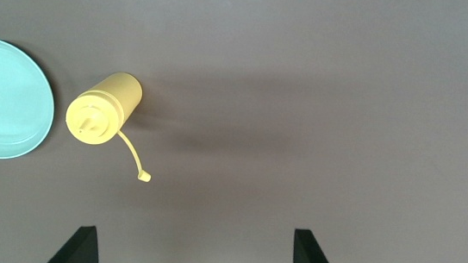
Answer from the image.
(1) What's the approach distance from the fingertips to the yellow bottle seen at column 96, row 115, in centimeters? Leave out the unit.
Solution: 22.4
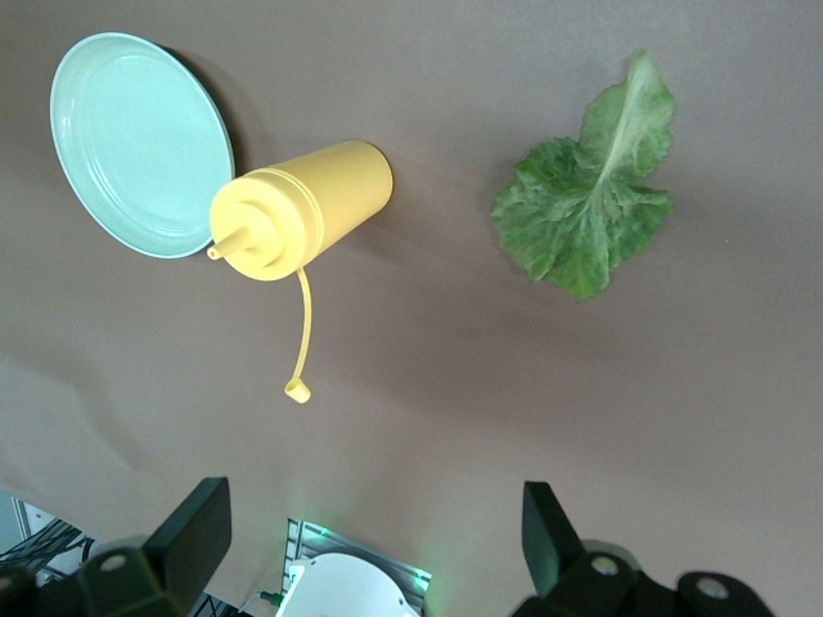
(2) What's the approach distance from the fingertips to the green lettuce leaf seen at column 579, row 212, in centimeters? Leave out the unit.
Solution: 21.9
